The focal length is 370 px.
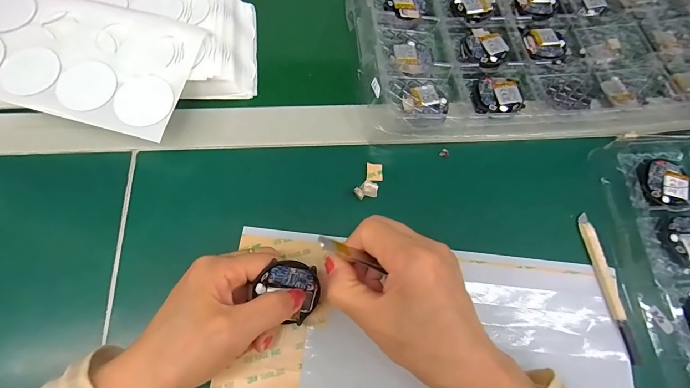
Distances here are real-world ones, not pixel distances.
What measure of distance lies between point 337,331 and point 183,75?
0.761 ft

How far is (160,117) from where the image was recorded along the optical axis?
279mm

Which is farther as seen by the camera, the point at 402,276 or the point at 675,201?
the point at 675,201

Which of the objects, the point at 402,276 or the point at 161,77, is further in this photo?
the point at 161,77

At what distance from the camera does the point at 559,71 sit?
1.128 feet

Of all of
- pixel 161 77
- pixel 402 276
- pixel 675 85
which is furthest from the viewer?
pixel 675 85

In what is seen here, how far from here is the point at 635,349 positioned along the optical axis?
0.27 metres

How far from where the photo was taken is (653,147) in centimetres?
32.3

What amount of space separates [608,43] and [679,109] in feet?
0.31

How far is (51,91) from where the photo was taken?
0.28 m

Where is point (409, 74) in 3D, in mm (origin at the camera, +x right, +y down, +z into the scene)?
(59, -110, 335)

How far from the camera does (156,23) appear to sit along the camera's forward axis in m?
0.31

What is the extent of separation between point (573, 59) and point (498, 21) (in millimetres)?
80

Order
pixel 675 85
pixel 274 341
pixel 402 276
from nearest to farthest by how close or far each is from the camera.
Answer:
pixel 402 276
pixel 274 341
pixel 675 85

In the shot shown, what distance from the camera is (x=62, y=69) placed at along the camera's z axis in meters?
0.29

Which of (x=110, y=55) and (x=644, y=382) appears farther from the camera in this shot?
(x=110, y=55)

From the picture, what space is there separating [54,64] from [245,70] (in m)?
0.15

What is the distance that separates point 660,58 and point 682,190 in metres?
0.14

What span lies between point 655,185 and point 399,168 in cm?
21.6

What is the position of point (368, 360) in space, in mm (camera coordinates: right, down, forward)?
(17, 120, 264)

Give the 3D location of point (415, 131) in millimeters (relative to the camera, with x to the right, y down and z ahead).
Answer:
(63, -56, 325)

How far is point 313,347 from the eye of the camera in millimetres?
264

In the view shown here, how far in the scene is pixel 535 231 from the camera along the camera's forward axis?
31.3 cm
